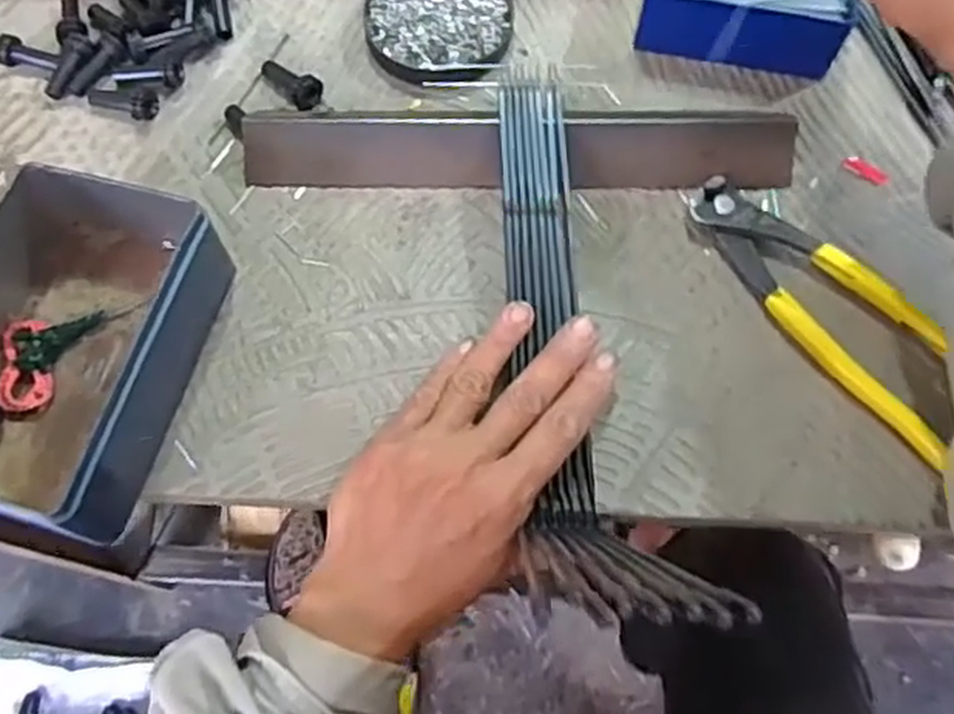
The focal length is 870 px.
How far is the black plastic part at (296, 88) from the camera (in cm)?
48.3
